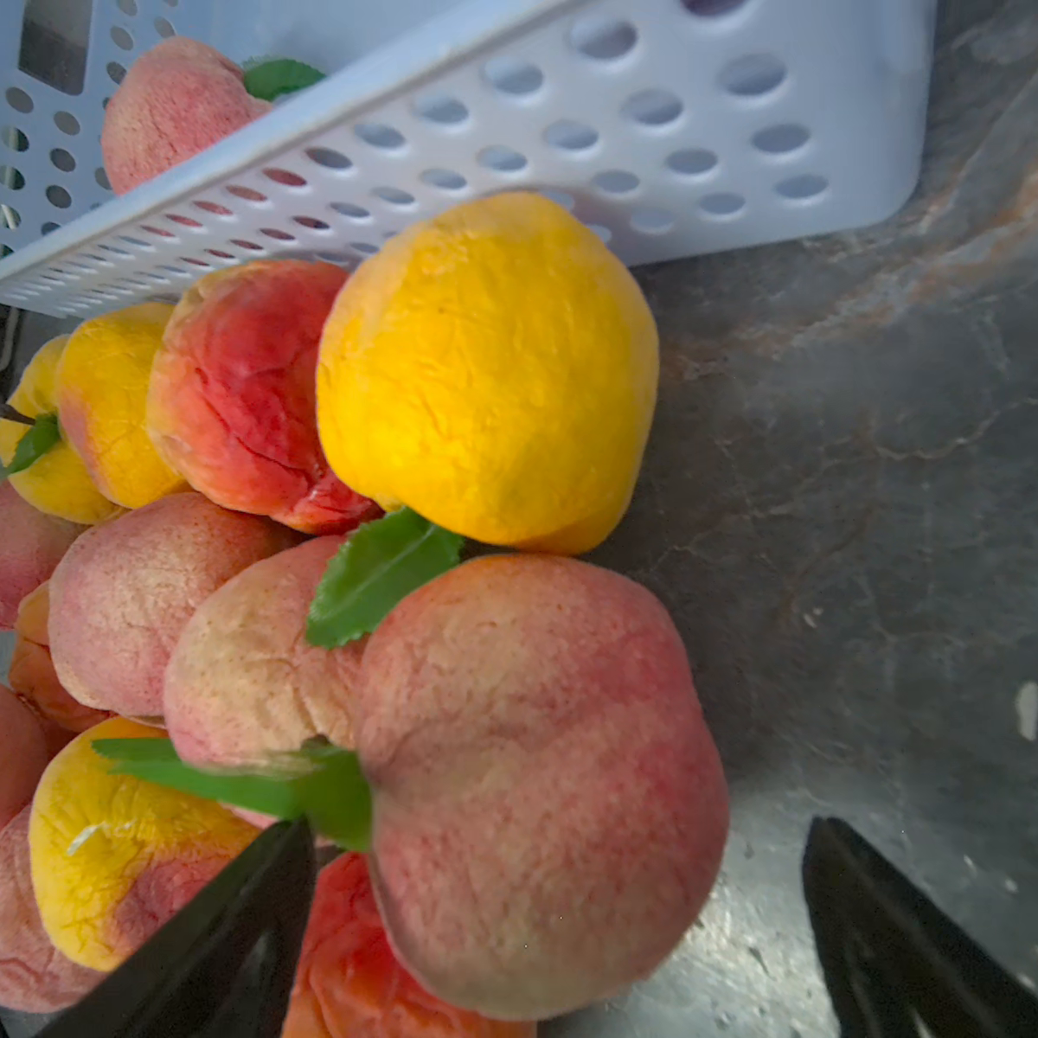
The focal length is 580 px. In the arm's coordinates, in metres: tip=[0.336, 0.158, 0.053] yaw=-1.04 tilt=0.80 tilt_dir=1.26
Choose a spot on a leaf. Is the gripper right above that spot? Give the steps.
Leaf: at (340, 798)
Going straight down, the gripper lands at: (562, 847)
Offset right in the image ≈ -0.026 m
Offset up in the image ≈ 0.008 m
Image right, in the arm's axes = (cos(yaw), sin(yaw)) = (cos(-1.04), sin(-1.04)) = (0.506, -0.862)
Image up, in the arm's axes = (-sin(yaw), cos(yaw)) = (0.862, 0.506)
Move = offset right × image right + offset up × image up = -0.026 × (0.506, -0.862) + 0.008 × (0.862, 0.506) = (-0.006, 0.026) m
New position = tip + move = (0.336, 0.158) + (-0.006, 0.026) = (0.330, 0.184) m
Distance to move = √((-0.006)² + 0.026²) = 0.027 m
Lined up (within 0.02 m)? 0.027 ≥ 0.02, so no
